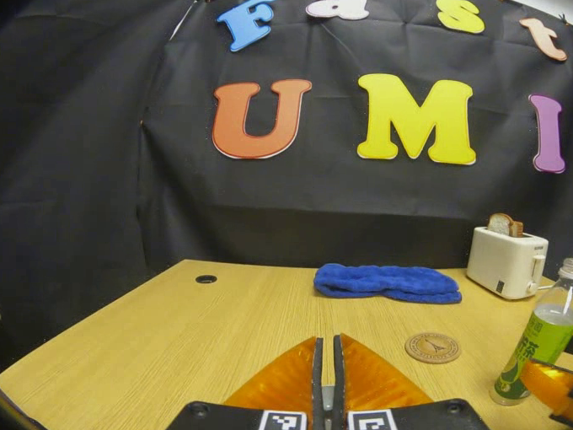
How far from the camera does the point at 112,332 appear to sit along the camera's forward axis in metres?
0.34

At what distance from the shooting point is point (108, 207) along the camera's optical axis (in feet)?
2.29

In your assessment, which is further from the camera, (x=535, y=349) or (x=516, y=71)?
(x=516, y=71)

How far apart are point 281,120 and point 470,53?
0.68 m

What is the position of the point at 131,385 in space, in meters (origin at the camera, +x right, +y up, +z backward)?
(-0.201, -0.226, -0.223)

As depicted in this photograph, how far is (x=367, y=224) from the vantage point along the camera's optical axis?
2.243 feet

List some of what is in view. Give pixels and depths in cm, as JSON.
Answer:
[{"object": "bottle", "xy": [538, 334], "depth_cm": 13.5}, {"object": "coaster", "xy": [433, 347], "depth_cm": 30.8}]

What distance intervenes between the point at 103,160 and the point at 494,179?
1138 millimetres

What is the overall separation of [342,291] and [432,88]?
0.68m

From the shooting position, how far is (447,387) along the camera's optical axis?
0.22 meters

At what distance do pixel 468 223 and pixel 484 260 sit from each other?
150 mm

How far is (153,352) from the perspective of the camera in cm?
30.9

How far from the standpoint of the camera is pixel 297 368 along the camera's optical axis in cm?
10.2

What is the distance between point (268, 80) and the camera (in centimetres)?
75.1

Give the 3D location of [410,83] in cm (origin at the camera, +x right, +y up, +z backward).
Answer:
(34.0, 44.0, -63.4)

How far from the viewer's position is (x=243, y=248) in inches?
30.20

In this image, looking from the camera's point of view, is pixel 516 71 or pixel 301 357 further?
pixel 516 71

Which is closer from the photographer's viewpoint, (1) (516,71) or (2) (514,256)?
(2) (514,256)
